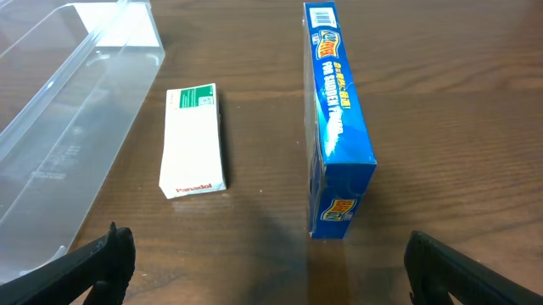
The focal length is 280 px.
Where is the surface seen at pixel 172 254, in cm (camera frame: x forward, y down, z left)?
(20.8, 7.9, 7.3)

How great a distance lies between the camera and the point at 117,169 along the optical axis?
0.849ft

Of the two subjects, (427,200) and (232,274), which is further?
(427,200)

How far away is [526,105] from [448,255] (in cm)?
31.1

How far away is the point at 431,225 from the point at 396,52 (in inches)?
9.23

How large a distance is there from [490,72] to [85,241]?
44.8 centimetres

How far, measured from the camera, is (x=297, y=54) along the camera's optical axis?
35.8 centimetres

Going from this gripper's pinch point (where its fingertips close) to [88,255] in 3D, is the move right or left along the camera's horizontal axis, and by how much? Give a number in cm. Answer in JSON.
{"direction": "left", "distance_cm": 5.0}

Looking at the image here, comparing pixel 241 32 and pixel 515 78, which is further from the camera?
pixel 241 32

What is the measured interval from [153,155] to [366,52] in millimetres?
285

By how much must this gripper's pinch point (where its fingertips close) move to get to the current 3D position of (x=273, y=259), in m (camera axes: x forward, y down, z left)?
(0.107, 0.045, -0.004)

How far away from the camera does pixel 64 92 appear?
0.193 metres

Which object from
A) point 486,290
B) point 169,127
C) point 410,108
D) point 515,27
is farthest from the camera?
point 515,27

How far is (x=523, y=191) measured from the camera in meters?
0.224

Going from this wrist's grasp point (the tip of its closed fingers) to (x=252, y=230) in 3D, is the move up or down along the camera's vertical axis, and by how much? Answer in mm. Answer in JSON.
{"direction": "down", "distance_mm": 27}

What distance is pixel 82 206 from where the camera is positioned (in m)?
0.226

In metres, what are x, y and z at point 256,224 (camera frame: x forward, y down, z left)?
(0.220, 0.058, 0.010)

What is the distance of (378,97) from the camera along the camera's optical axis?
30.1 cm

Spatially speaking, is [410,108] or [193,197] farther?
[410,108]

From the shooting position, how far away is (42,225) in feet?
0.612

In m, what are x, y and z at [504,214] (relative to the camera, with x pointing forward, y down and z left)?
(0.213, 0.050, -0.184)

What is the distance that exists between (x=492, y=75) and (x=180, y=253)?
379 millimetres

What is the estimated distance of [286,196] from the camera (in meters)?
0.233

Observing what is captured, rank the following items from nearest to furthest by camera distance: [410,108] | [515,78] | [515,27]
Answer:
[410,108] < [515,78] < [515,27]

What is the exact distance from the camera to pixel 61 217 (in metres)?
0.203

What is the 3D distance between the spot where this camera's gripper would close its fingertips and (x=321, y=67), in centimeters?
12.0

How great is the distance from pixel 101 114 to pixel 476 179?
329 mm
